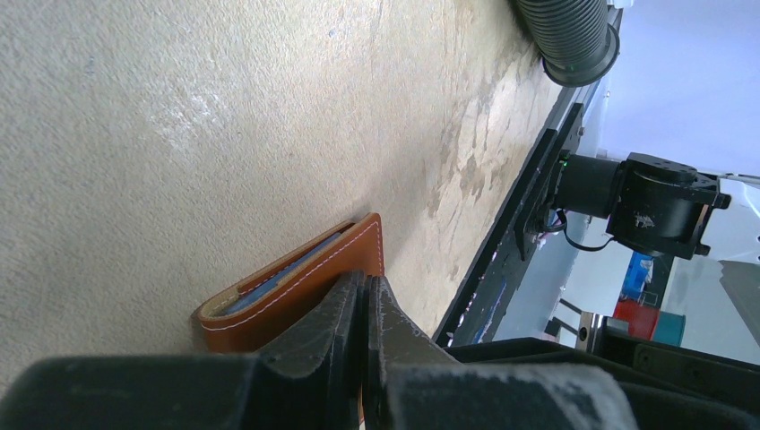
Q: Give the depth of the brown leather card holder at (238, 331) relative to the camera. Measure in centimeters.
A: 11.2 centimetres
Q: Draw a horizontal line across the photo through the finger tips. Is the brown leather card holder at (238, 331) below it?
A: yes
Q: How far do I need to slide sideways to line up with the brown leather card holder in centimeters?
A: 3.5 centimetres to the left
